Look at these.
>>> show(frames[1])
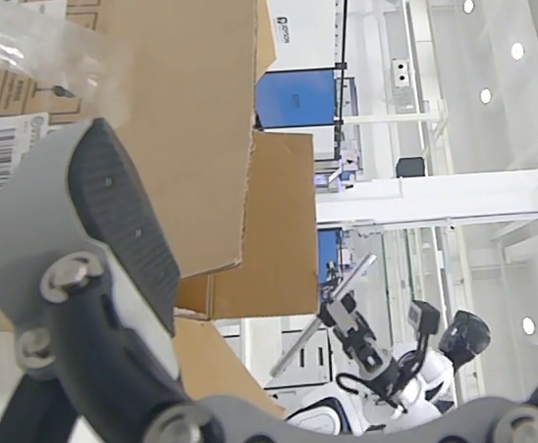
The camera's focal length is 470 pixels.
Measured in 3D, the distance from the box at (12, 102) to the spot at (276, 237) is 32.6 centimeters.
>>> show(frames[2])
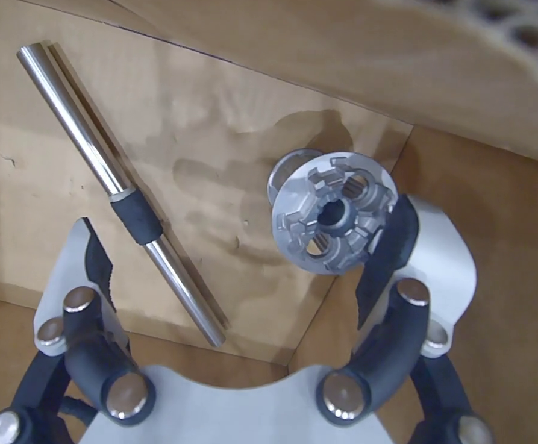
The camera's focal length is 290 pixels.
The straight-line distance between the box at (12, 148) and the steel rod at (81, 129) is 5.8 centimeters.
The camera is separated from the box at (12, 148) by 16.0 centimeters.
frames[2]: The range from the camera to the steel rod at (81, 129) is 14.5 centimeters.
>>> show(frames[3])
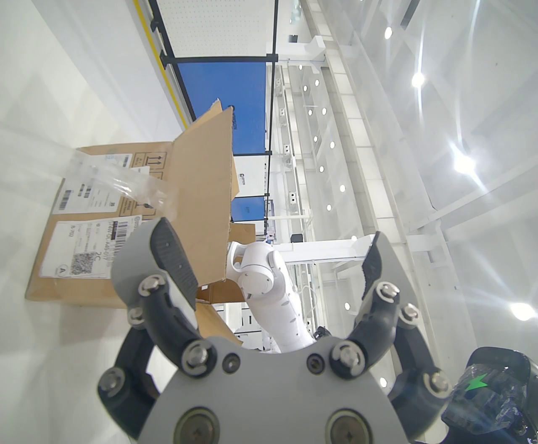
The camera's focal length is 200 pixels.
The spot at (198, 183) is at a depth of 24.9 centimeters.
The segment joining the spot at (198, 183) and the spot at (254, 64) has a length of 245.0 centimeters.
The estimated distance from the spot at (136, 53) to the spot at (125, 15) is 23.8 centimeters.
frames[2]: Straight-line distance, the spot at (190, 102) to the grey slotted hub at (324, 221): 9.8 centimeters.
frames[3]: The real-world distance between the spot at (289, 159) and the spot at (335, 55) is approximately 343.3 centimeters.
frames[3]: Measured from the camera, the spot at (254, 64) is 208.0 centimeters away.
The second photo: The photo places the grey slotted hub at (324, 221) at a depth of 14.3 centimeters.
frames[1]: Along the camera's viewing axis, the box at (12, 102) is 28.4 centimeters out.
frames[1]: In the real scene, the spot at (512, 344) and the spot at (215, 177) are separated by 670.2 centimeters, point to point.
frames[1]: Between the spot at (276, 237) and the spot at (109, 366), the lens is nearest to the spot at (109, 366).
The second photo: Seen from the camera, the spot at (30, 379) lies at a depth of 7.3 centimeters.
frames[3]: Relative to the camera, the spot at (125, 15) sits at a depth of 129.9 centimeters.
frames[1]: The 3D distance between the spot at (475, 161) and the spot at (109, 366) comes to 693.6 centimeters.
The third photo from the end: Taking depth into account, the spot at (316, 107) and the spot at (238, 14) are 482.5 centimeters apart.
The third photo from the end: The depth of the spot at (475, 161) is 630.7 centimeters.
